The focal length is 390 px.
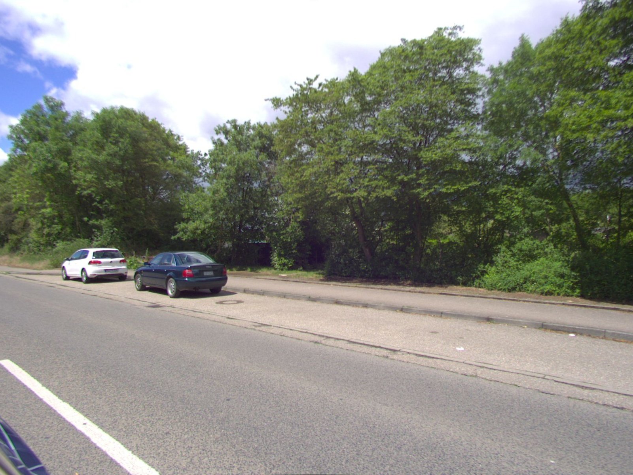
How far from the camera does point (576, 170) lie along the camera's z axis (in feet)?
50.5

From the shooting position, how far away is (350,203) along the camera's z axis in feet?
70.3

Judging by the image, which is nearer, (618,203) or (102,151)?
(618,203)

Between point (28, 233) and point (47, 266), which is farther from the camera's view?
point (28, 233)

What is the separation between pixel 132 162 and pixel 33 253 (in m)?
13.1

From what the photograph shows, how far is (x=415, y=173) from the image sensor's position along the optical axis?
20.0m

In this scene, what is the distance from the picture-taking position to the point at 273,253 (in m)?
33.7

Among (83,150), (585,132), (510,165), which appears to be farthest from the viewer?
(83,150)

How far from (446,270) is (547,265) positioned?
447 cm

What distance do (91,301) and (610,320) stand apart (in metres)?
12.8

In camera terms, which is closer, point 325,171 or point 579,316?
point 579,316

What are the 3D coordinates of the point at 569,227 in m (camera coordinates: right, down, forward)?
(11.42, -0.45, 17.80)

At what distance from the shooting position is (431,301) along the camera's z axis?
10.2m

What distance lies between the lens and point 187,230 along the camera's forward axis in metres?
28.1

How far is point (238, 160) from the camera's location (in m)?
25.6

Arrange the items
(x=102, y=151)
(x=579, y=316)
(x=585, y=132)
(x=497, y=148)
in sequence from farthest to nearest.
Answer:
(x=102, y=151), (x=497, y=148), (x=585, y=132), (x=579, y=316)

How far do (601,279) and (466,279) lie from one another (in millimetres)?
5095

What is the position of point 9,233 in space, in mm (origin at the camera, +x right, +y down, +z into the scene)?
(-31303, -405, 40216)

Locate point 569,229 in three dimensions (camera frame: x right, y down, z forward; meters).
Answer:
(10.56, -0.31, 16.48)

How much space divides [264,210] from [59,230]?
14.7 m

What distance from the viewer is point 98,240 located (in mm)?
27890

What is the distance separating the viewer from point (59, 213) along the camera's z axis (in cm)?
3127

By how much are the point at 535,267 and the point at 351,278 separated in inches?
372
